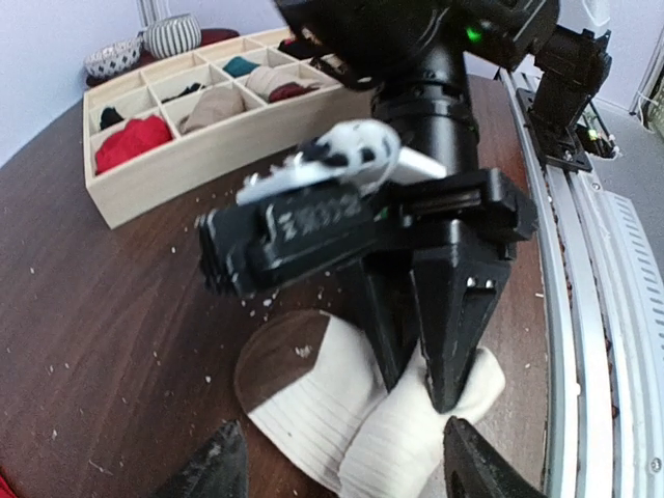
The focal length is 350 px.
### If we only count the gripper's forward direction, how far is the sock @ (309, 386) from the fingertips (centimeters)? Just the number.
7.0

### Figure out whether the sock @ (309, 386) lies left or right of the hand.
left

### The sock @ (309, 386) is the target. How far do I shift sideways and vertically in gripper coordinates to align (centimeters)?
1.9 left, 5.0 down

